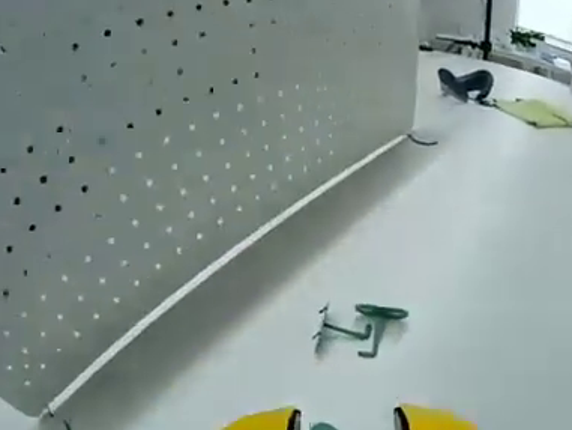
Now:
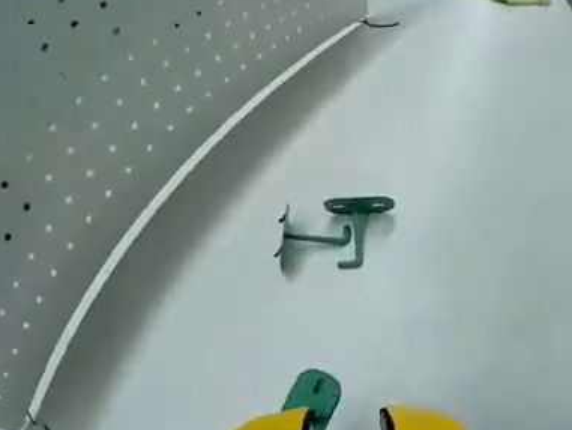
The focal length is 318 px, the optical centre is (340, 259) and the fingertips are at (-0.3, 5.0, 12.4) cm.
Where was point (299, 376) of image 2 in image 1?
[312, 428]
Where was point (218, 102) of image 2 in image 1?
[279, 193]
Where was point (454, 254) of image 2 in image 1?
[446, 359]
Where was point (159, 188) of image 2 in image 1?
[217, 252]
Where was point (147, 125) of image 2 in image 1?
[220, 197]
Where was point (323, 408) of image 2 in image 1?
out of view
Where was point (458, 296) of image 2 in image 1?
[444, 390]
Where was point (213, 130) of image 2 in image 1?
[275, 214]
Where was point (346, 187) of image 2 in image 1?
[374, 294]
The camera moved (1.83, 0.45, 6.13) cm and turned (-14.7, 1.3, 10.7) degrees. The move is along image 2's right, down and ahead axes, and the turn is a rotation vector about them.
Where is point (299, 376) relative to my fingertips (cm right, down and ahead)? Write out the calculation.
Same point in image 1: (312, 428)
Lens distortion: too large to triangulate
Estimated depth ≈ 15.5 cm
Right of the camera ≈ -2.2 cm
Down from the camera ≈ 6.0 cm
From the fingertips = (right, down, depth) - fingertips = (-2.2, 6.0, 15.5) - (-0.3, 5.0, 12.4) = (-1.9, 1.0, 3.1) cm
Between the fingers? no
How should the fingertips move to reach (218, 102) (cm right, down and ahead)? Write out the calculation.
Same point in image 1: (279, 193)
Lens distortion: too large to triangulate
Estimated depth ≈ 26.2 cm
Right of the camera ≈ -11.8 cm
Down from the camera ≈ -15.0 cm
From the fingertips = (right, down, depth) - fingertips = (-11.8, -15.0, 26.2) - (-0.3, 5.0, 12.4) = (-11.5, -20.0, 13.8) cm
Between the fingers? no
